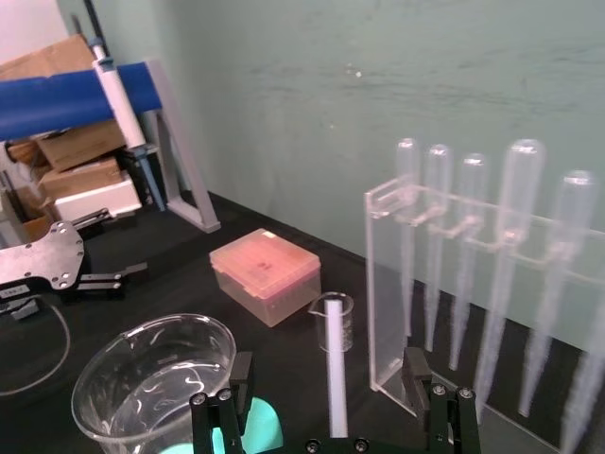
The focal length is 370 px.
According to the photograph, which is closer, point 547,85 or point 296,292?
point 296,292

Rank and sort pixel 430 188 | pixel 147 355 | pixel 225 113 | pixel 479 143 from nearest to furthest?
1. pixel 430 188
2. pixel 147 355
3. pixel 479 143
4. pixel 225 113

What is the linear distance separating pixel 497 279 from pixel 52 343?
0.470 m

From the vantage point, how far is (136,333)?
10.14 inches

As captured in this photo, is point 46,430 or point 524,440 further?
point 46,430

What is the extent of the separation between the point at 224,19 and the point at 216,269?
0.787 meters

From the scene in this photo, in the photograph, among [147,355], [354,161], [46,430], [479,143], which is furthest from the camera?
[354,161]

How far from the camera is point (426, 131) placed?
0.661 m

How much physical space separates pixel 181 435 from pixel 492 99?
58.9 centimetres

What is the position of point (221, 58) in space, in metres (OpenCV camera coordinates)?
(-0.237, -0.492, 1.041)

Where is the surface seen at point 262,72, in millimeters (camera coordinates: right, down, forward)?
(-110, -404, 931)

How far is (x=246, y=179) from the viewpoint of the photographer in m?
1.226

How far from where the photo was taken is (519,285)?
2.075 feet

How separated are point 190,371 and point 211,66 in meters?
1.038

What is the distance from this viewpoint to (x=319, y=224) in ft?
3.368

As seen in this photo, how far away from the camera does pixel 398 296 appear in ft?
0.973

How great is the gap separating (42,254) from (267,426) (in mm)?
282

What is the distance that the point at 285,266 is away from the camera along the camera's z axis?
422 millimetres

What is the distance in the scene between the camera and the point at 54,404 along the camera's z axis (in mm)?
354

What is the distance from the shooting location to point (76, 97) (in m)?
0.497

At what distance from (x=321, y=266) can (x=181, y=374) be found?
27.2 cm

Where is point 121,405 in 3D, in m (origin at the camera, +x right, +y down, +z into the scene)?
(-0.124, 0.116, 0.249)

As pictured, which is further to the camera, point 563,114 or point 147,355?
point 563,114
